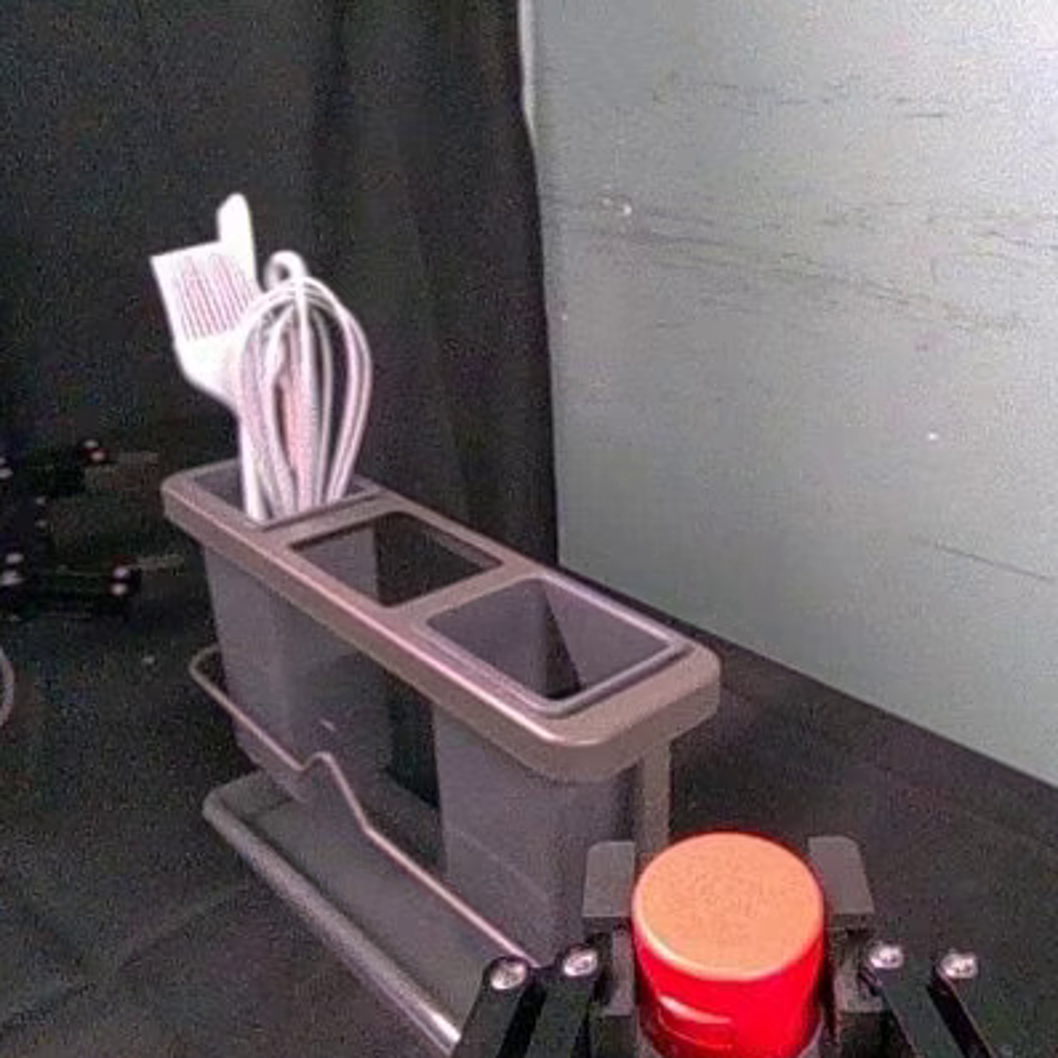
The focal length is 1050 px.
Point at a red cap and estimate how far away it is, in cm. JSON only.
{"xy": [731, 950], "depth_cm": 12.7}
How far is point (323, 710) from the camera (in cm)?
40.1
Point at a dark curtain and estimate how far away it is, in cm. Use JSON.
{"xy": [203, 67], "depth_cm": 86.1}
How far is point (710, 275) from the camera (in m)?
0.918
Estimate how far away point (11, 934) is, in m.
0.397
